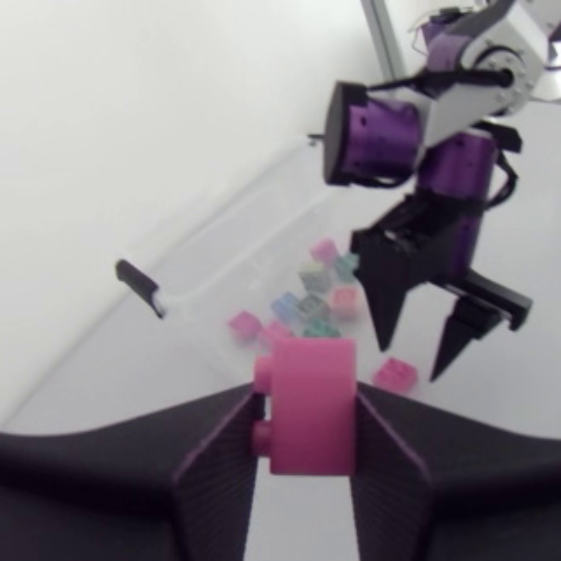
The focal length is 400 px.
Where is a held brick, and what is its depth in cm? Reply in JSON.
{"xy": [317, 406], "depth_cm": 9.4}
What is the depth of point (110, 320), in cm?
65.9
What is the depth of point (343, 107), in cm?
21.1
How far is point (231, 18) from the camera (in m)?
0.79
